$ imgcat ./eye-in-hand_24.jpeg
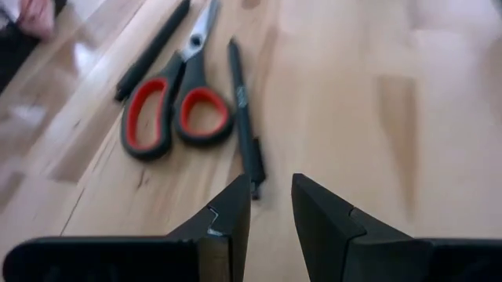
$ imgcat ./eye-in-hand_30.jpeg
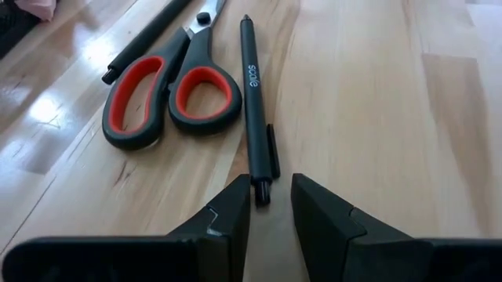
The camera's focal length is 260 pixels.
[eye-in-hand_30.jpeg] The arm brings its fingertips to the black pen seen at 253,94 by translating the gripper 10 millimeters to the left, 33 millimeters up and 41 millimeters forward.
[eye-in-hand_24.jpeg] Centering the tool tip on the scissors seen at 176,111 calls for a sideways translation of 62 millimeters to the left.
